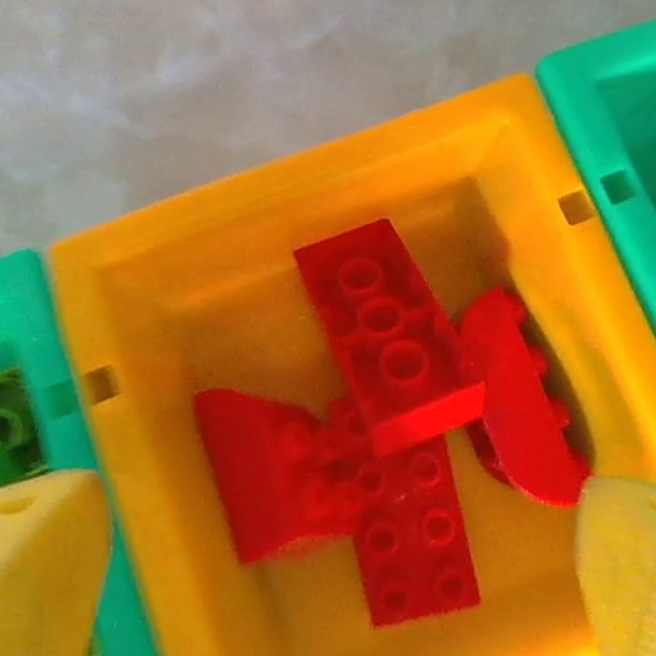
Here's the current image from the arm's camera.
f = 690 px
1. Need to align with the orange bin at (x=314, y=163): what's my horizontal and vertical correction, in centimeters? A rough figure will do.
left by 1 cm, up by 2 cm
